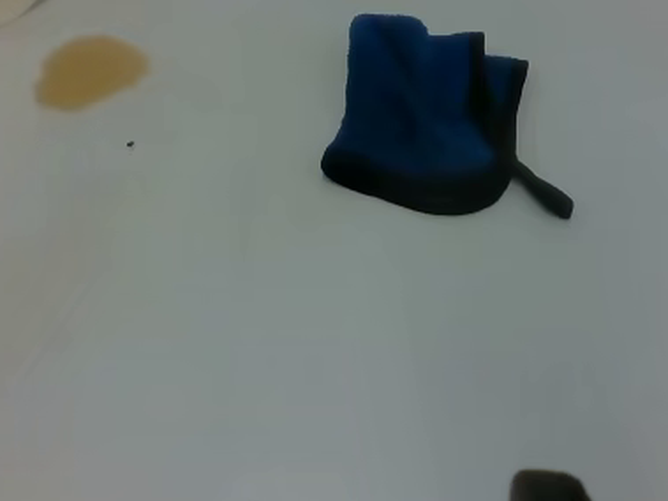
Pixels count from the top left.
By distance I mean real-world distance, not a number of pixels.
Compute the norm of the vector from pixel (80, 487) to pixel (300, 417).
10.6 cm.
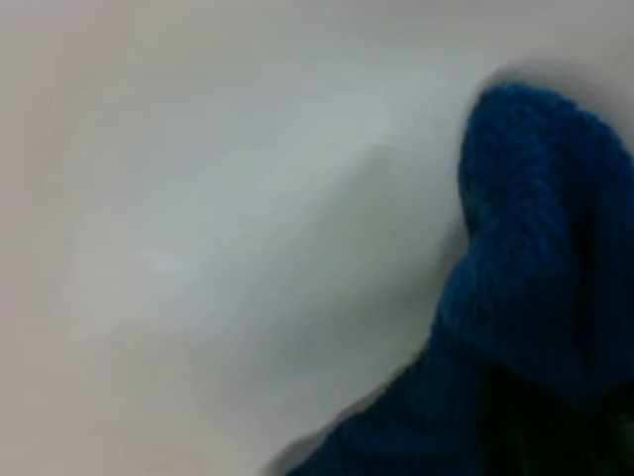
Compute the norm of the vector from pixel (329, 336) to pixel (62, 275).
6.1 cm.
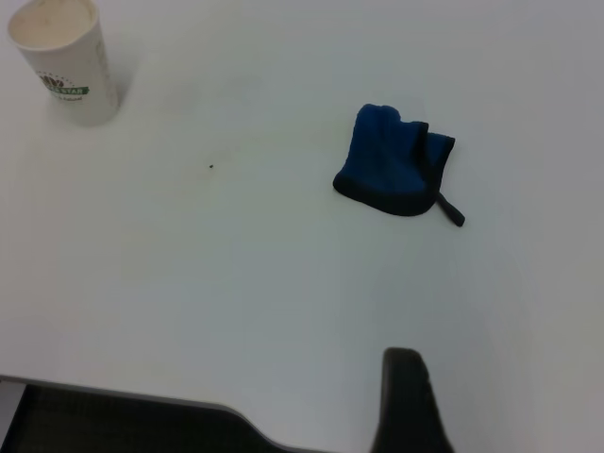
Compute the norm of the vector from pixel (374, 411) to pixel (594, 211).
29.1 cm.
